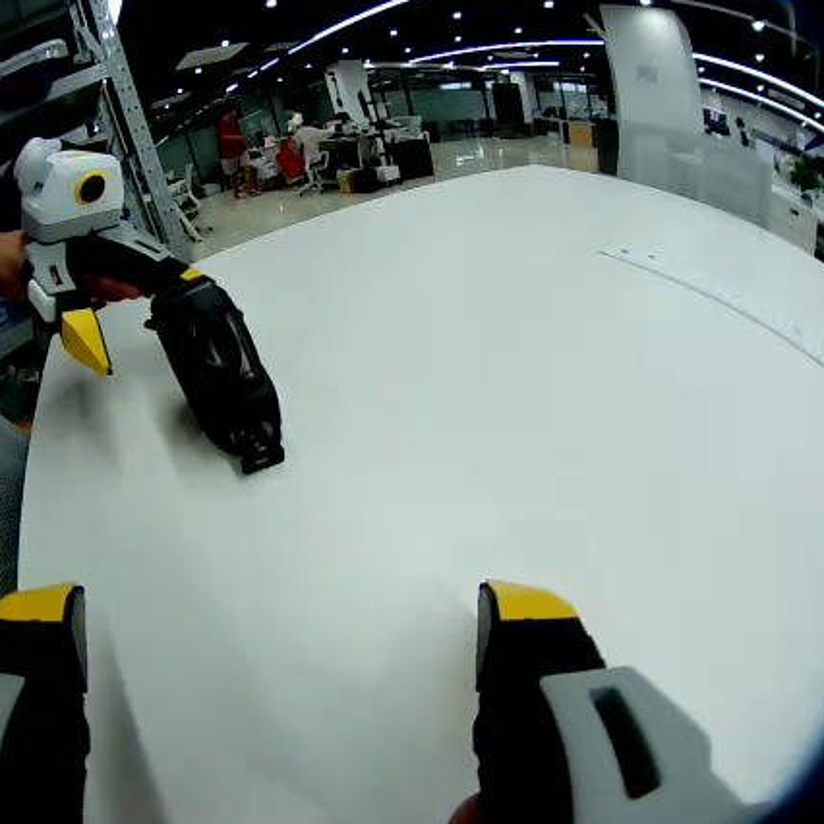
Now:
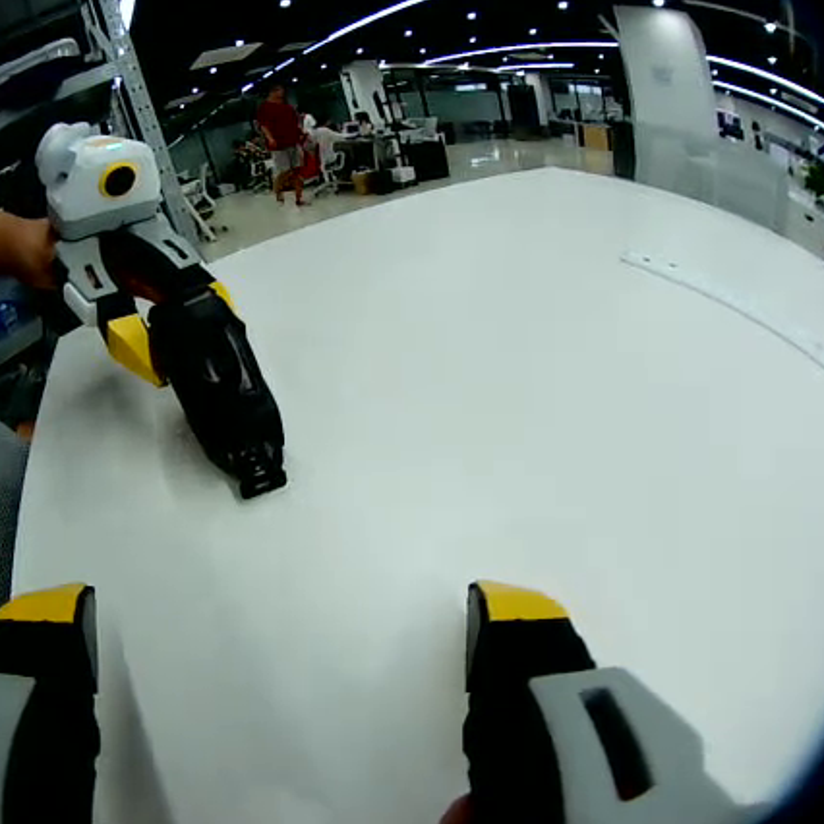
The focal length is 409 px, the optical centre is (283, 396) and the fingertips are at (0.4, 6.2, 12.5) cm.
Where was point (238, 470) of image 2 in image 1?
[239, 447]
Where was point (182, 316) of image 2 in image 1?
[185, 304]
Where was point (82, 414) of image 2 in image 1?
[81, 405]
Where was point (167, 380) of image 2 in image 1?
[168, 366]
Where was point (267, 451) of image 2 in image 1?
[266, 430]
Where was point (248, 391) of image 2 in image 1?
[247, 373]
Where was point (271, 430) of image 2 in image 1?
[269, 411]
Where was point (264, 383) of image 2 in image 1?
[261, 367]
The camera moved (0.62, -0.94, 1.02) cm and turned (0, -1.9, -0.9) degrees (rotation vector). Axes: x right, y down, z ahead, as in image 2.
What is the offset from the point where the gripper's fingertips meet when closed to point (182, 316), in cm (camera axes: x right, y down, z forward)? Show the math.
In image 1: (185, 304)
Lens distortion: too large to triangulate
Estimated depth ≈ 19.6 cm
Right of the camera ≈ -5.0 cm
Down from the camera ≈ -4.0 cm
Offset = (right, down, depth) - fingertips = (-5.0, -4.0, 19.6) - (0.4, 6.2, 12.5) = (-5.4, -10.2, 7.1) cm
Between the fingers? no
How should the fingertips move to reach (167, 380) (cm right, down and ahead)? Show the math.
In image 1: (168, 366)
Lens distortion: small
Corrected for the turn = (168, 366) rotated by (0, 1.9, 0.9) degrees = (183, 365)
Disparity in x = 183 - 167 = 16 px
Pixels from centre = 183 - 283 = -100 px
Depth = (focal length × move right - pixels from centre × move ahead) / disparity = (409 × 0.62 - (-100) × 1.02) / 16 = (253.58 - (-102)) / 16 = 355.58 / 16 = 22.2 cm
Right of the camera ≈ -6.5 cm
Down from the camera ≈ -0.9 cm
Offset = (right, down, depth) - fingertips = (-6.5, -0.9, 22.2) - (0.4, 6.2, 12.5) = (-6.9, -7.1, 9.7) cm
Between the fingers? no
